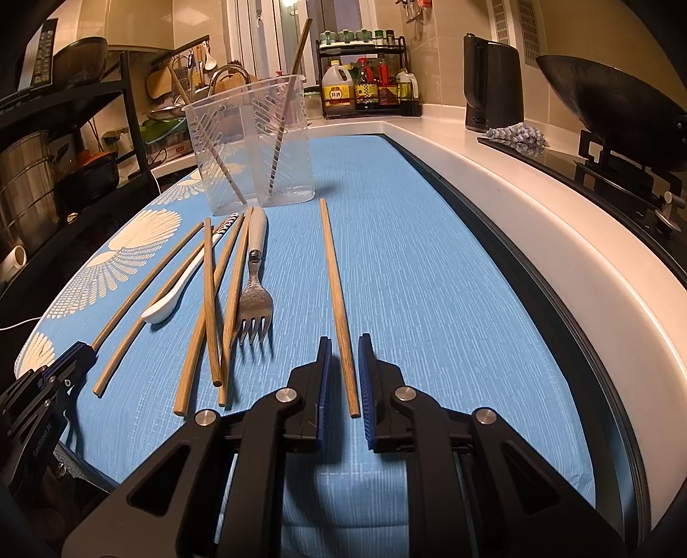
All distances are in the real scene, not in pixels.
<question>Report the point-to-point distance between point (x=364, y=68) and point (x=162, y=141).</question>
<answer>100.7 centimetres</answer>
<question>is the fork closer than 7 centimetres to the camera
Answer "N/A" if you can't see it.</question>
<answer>no</answer>
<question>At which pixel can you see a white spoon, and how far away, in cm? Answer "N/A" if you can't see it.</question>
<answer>(x=172, y=296), 16.5 centimetres</answer>
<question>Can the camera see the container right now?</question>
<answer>yes</answer>
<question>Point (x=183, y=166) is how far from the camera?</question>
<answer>70.7 centimetres</answer>
